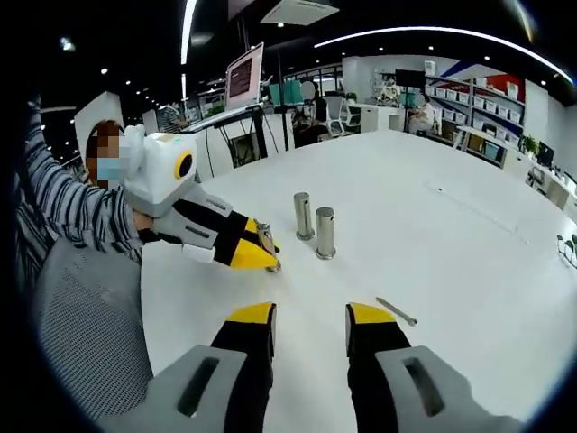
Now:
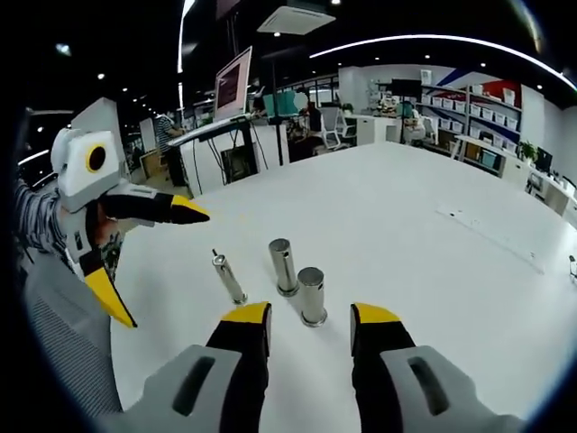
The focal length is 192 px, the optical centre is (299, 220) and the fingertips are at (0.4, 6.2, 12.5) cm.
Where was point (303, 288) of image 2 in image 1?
[318, 223]
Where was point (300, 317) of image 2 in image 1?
[315, 253]
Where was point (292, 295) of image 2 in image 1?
[308, 239]
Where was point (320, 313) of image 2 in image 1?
[331, 248]
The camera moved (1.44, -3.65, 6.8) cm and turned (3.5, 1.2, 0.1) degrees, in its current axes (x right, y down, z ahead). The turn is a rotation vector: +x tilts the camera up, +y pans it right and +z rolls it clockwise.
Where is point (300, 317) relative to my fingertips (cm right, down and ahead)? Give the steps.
Match in image 1: (315, 253)
Lens distortion: too large to triangulate
Estimated depth ≈ 17.0 cm
Right of the camera ≈ 0.1 cm
Down from the camera ≈ 9.5 cm
From the fingertips = (right, down, depth) − fingertips = (0.1, 9.5, 17.0) − (0.4, 6.2, 12.5) = (-0.3, 3.3, 4.5) cm
Between the fingers? no
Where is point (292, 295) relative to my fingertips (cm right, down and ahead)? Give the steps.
Match in image 1: (308, 239)
Lens distortion: too large to triangulate
Estimated depth ≈ 19.3 cm
Right of the camera ≈ -0.7 cm
Down from the camera ≈ 7.9 cm
From the fingertips = (right, down, depth) − fingertips = (-0.7, 7.9, 19.3) − (0.4, 6.2, 12.5) = (-1.1, 1.7, 6.8) cm
Between the fingers? no
